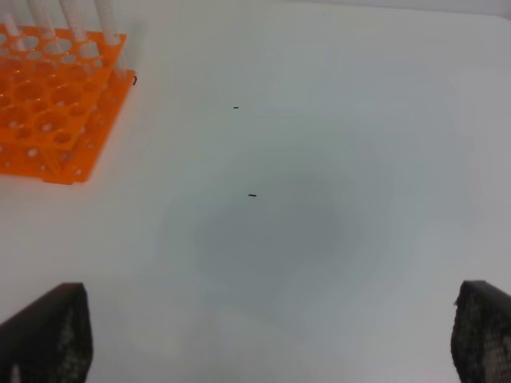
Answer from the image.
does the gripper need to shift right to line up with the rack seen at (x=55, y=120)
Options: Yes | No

No

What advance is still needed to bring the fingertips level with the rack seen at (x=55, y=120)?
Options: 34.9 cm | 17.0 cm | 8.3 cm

34.9 cm

